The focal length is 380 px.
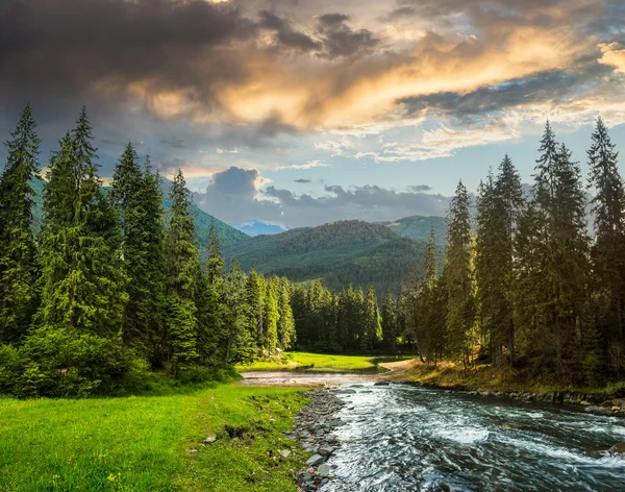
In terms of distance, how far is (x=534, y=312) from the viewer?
123ft

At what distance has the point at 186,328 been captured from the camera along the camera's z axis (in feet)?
120

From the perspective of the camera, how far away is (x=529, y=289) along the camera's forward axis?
3800cm

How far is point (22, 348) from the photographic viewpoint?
24.1m

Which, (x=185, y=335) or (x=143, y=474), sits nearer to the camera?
(x=143, y=474)

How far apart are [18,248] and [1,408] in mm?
19685

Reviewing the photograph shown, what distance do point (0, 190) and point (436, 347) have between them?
56163 mm

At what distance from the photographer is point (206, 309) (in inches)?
1786

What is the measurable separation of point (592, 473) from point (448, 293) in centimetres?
4079

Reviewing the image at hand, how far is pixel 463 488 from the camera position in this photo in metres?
13.8

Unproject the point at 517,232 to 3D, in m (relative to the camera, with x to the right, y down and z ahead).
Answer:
(22.17, -1.41, 41.31)

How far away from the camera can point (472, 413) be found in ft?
91.7

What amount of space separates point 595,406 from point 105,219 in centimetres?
4168

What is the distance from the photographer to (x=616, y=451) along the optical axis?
17.0 m

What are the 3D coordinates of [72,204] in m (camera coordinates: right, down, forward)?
(-18.81, -3.22, 29.89)

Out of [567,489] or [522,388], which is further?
[522,388]

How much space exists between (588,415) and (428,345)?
3326 centimetres

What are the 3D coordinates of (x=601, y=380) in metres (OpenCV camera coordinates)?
(24.41, 11.39, 32.22)

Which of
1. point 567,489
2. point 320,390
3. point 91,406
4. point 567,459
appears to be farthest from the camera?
point 320,390

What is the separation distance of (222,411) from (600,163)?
131 feet

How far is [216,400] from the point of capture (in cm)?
2703

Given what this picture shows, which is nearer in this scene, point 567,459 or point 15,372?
point 567,459

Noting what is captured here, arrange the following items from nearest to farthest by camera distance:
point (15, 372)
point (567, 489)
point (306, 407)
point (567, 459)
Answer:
point (567, 489) → point (567, 459) → point (15, 372) → point (306, 407)
